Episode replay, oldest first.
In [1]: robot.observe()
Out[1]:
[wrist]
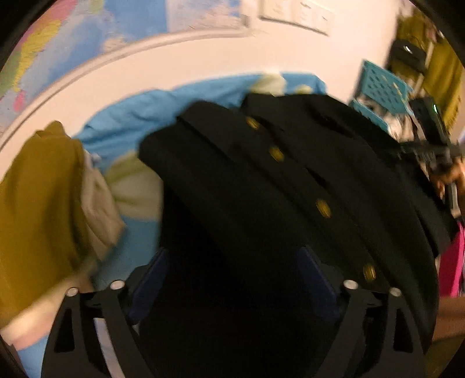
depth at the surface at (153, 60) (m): 0.195
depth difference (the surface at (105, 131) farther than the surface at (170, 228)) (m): 0.069
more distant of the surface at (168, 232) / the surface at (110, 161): surface at (110, 161)
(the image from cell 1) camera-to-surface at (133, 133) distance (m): 0.259
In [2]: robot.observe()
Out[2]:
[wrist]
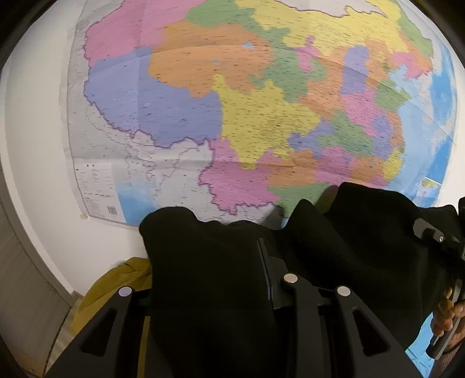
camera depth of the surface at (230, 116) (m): 0.213
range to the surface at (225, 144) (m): 0.234
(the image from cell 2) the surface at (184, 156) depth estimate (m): 0.250
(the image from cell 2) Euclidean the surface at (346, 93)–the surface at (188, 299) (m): 0.279
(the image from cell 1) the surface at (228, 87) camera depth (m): 0.292
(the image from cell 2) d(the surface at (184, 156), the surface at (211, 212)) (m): 0.103
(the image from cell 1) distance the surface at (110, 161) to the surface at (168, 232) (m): 0.187
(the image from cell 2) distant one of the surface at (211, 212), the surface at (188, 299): surface at (211, 212)
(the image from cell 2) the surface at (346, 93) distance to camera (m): 0.173
